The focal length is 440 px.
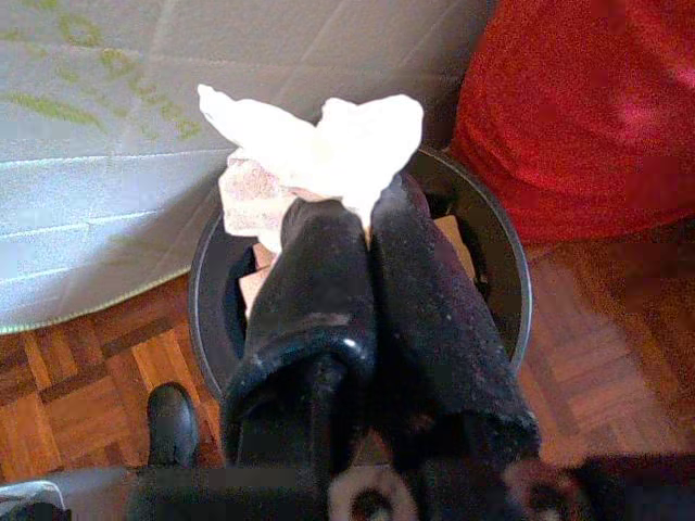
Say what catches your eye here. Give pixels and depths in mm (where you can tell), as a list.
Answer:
- round black waste bin (501, 271): 412 mm
- crumpled white tissue (326, 141)

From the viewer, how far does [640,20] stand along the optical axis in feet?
0.655

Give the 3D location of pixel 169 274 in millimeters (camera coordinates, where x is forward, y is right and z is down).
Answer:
(654, -265, 28)

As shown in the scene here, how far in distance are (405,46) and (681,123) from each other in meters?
0.201

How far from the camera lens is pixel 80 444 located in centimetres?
67.5

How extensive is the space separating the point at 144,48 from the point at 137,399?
0.595 metres

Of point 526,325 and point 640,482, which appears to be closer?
point 640,482

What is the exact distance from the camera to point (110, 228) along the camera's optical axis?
1.321ft

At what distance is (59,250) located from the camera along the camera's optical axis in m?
0.393

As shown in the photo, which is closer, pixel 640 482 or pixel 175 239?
pixel 640 482

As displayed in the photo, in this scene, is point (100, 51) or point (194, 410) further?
point (194, 410)

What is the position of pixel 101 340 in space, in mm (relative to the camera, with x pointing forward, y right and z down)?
(690, -388, 135)

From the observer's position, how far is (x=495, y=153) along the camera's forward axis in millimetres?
371

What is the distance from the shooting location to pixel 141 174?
1.108 ft

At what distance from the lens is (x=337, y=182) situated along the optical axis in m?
0.072

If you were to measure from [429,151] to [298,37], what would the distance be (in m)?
0.169

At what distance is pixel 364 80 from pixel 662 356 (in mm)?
590

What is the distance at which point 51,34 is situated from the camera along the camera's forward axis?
19.5 cm
